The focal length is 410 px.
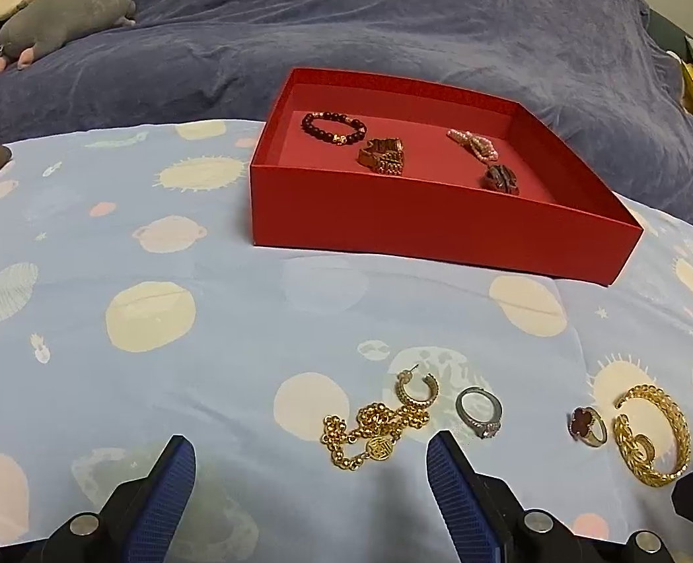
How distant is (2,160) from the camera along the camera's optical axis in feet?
0.94

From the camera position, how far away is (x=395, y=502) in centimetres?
12.7

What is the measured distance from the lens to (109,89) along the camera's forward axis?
0.67 m

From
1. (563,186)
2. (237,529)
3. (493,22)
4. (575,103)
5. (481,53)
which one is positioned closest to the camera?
(237,529)

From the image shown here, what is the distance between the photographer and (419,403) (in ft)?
0.52

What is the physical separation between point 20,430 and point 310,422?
0.12 metres

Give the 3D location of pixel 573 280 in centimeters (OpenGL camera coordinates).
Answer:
(14.9, 0.5, -24.0)

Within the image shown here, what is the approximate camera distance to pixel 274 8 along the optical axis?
0.92 metres

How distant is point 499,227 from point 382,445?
135mm

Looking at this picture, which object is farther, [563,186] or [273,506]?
[563,186]

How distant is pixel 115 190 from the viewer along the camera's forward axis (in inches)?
9.98

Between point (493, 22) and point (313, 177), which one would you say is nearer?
point (313, 177)

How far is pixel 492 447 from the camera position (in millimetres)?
148

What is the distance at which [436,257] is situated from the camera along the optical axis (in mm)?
229

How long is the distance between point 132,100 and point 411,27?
2.320 ft

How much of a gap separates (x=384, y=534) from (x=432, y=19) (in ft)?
3.85

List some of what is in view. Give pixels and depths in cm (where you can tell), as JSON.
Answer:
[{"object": "silver ring", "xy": [478, 410]}, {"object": "bead bracelet", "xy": [333, 128]}, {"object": "blue-covered sofa", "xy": [376, 14], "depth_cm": 92.7}, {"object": "red tray", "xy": [416, 235], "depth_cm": 21.9}, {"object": "gold chain", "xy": [370, 435]}, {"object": "red-stone ring", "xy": [588, 425]}]

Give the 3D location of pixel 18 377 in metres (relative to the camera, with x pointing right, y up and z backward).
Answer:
(-0.148, -0.038, -0.137)
